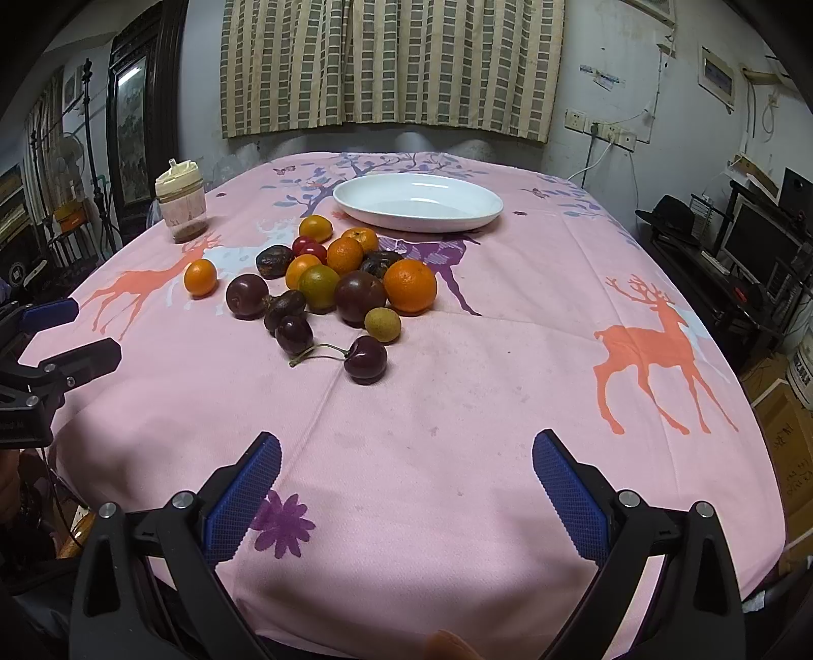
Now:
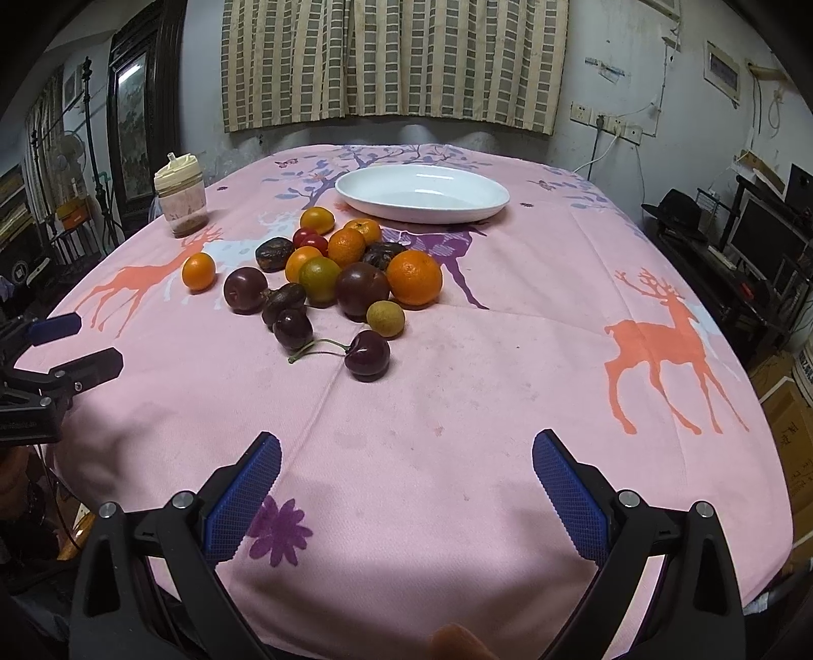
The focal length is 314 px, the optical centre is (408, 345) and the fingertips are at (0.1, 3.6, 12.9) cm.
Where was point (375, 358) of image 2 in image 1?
[374, 362]
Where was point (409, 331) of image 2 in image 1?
[405, 337]
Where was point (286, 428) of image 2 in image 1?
[287, 432]
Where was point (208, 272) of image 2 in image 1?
[209, 278]
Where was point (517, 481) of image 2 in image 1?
[515, 481]
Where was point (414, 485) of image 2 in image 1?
[413, 485]
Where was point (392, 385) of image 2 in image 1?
[389, 388]
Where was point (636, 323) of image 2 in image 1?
[626, 328]
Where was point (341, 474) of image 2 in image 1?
[341, 475]
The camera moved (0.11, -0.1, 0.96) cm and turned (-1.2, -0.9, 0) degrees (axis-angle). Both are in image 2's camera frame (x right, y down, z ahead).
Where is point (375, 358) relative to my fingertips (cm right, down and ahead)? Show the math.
Match in image 1: (374, 362)
Lens distortion: small
Without the rotation = (374, 362) rotated by (1.2, 0.9, 0) degrees = (379, 355)
Shift in x = 379 − 375 = 4 px, too small to triangulate
Estimated depth ≈ 18.8 cm
Right of the camera = (x − centre x) × depth / focal length = (375 − 408) × 18.8 / 314 = -2.0 cm
Down from the camera = (y − centre y) × depth / focal length = (358 − 345) × 18.8 / 314 = 0.8 cm
From the fingertips = (right, down, depth) − fingertips = (-2.0, 0.8, 18.8) − (0.1, 3.6, 12.9) = (-2.1, -2.8, 5.9) cm
Between the fingers? no
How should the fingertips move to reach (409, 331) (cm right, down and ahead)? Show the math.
Match in image 1: (405, 337)
Lens distortion: small
Without the rotation = (405, 337) rotated by (1.2, 0.9, 0) degrees = (410, 330)
Shift in x = 410 − 409 = 1 px, too small to triangulate
Estimated depth ≈ 23.0 cm
Right of the camera = (x − centre x) × depth / focal length = (409 − 408) × 23.0 / 314 = 0.1 cm
Down from the camera = (y − centre y) × depth / focal length = (331 − 345) × 23.0 / 314 = -1.0 cm
From the fingertips = (right, down, depth) − fingertips = (0.1, -1.0, 23.0) − (0.1, 3.6, 12.9) = (0.0, -4.6, 10.1) cm
Between the fingers? no
